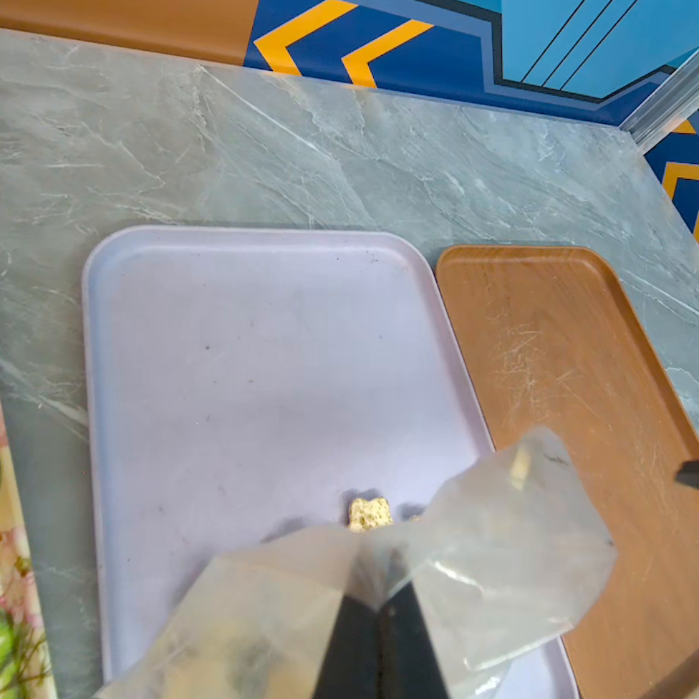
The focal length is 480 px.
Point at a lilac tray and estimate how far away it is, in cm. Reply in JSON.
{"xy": [279, 392], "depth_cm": 27.3}
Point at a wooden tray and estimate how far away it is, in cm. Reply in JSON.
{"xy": [561, 362], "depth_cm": 39.2}
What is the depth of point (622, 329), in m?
0.45
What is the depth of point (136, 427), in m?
0.23
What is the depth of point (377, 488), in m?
0.27
